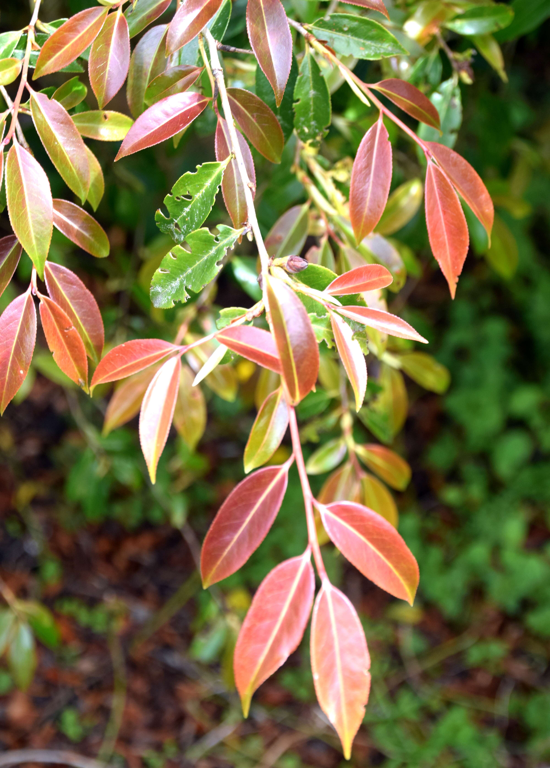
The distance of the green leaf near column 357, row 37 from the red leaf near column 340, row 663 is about 10.1 inches.
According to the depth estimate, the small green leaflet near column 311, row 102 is 13.3 inches from the camera.
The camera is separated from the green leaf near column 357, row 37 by 12.5 inches.
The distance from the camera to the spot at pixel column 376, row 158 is 12.3 inches.
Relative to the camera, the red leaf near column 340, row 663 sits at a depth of 10.5 inches.
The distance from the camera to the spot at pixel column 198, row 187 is 11.4 inches.
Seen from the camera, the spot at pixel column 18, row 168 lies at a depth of 11.0 inches.
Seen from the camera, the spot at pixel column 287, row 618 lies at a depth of 10.8 inches.
